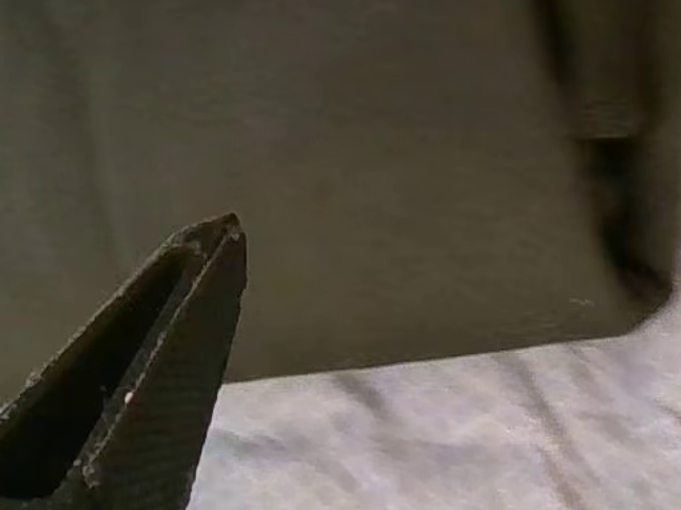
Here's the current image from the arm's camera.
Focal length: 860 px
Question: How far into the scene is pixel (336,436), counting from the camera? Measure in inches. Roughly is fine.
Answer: 10 in

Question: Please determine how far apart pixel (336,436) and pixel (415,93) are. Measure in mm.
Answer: 123 mm

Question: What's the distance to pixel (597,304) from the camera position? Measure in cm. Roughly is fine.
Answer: 18 cm

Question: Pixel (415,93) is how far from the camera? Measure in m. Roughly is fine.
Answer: 0.18 m

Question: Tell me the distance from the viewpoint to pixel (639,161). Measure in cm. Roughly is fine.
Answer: 20 cm

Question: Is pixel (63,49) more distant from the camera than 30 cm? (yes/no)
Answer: No

